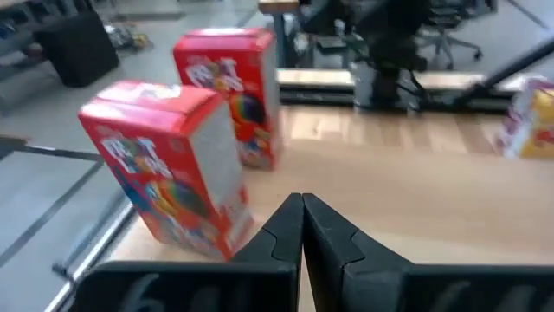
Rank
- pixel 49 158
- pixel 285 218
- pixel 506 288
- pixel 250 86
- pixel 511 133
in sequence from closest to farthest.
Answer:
pixel 506 288
pixel 285 218
pixel 250 86
pixel 511 133
pixel 49 158

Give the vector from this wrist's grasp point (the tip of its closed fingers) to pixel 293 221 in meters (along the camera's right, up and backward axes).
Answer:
(-0.006, 0.001, 0.030)

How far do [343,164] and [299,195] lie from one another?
0.592ft

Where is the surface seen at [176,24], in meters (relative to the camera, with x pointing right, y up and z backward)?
(-1.557, 2.033, -4.222)

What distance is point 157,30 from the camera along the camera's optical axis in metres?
4.15

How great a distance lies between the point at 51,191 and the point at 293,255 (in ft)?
7.38

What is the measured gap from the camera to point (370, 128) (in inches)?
22.10

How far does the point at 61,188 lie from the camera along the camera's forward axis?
1.78 m

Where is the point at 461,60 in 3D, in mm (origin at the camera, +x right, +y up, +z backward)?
(1539, 829, -2334)

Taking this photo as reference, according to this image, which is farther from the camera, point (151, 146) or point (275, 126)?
point (275, 126)

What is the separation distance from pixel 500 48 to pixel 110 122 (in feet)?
10.49

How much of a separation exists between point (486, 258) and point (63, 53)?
3545mm

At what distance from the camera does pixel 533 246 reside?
196mm

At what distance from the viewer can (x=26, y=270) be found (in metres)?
1.35

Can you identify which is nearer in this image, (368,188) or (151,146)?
(151,146)

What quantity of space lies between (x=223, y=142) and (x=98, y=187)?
195.6 cm

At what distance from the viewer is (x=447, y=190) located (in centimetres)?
24.0

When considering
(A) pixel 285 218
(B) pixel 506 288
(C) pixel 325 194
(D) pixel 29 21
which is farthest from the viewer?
(D) pixel 29 21

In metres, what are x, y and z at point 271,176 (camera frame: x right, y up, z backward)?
(-0.007, -0.017, -0.272)

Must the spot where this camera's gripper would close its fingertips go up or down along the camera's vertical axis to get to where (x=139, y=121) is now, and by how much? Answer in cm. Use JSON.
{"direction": "up", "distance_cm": 3.7}

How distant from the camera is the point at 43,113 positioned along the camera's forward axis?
8.425 ft

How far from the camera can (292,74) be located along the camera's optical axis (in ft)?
2.45

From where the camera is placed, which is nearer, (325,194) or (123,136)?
(123,136)

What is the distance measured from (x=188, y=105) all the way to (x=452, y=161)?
0.807 feet

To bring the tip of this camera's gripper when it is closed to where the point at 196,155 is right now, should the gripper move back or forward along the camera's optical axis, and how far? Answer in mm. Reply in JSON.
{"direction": "forward", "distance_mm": 30}

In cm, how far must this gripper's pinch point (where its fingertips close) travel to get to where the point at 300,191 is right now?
14.6

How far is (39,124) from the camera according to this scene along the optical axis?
2408 millimetres
